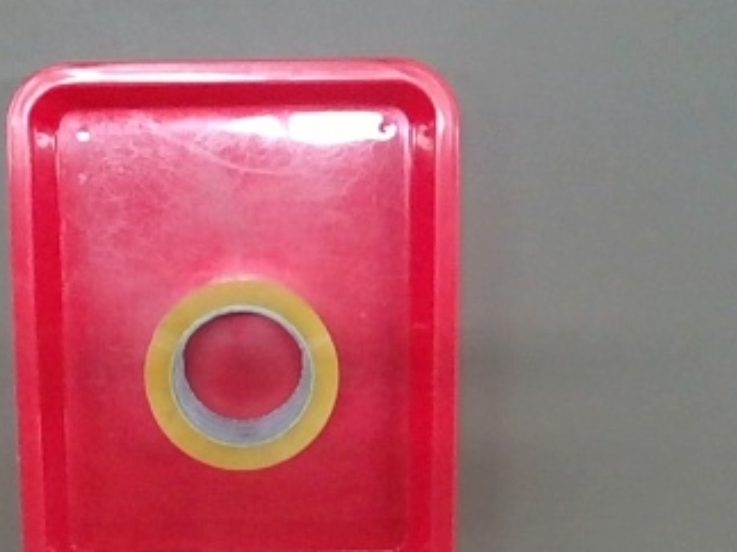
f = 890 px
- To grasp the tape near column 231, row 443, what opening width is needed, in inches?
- about 4.3 in
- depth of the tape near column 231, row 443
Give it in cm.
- about 51.5 cm
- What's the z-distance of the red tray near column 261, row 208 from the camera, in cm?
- about 54.7 cm
